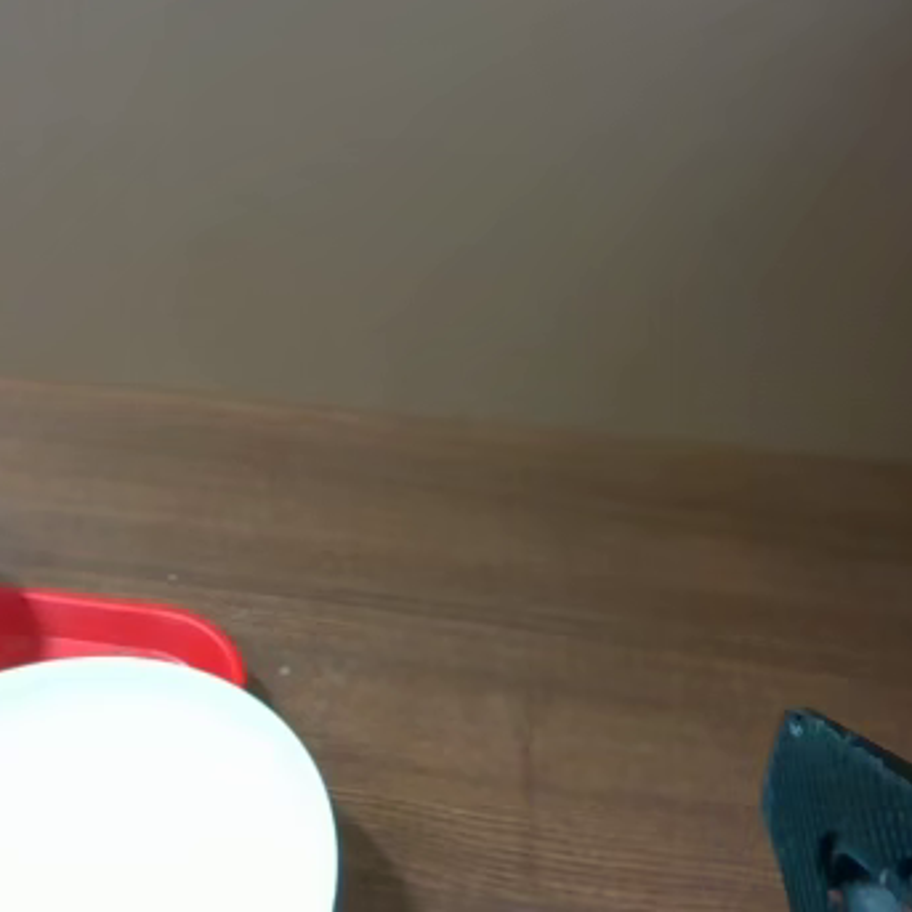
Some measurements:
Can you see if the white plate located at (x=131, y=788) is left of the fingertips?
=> yes
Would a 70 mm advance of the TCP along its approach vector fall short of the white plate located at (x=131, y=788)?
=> yes
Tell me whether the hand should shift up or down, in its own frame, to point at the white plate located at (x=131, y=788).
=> down
